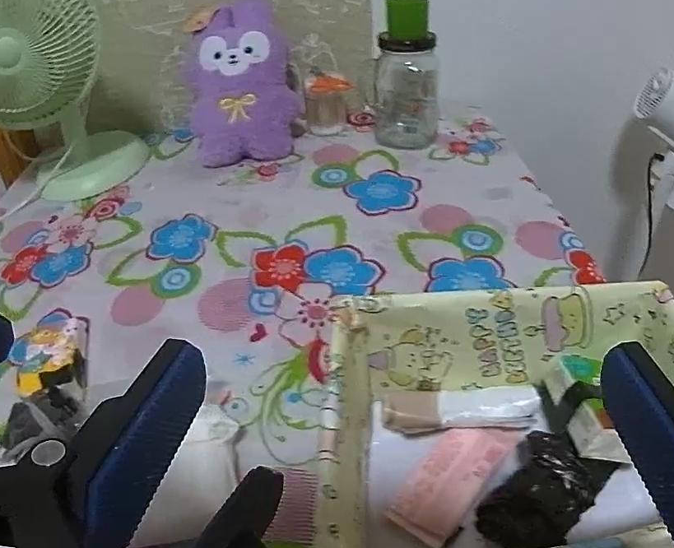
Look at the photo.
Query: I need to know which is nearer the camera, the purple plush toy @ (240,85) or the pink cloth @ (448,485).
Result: The pink cloth is closer.
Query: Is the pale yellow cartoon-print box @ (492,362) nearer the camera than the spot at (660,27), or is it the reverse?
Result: The pale yellow cartoon-print box @ (492,362) sits closer.
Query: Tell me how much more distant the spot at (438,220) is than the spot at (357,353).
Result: 22.2 cm.
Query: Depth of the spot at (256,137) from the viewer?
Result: It's 61.0 cm away.
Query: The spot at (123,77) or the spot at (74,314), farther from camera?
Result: The spot at (123,77) lies farther out.
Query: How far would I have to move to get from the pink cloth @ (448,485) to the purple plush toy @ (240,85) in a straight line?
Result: Just about 50.8 cm.
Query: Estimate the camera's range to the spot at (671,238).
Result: Close to 95.5 cm.
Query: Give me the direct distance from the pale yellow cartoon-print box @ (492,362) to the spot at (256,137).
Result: They're about 43.1 cm apart.
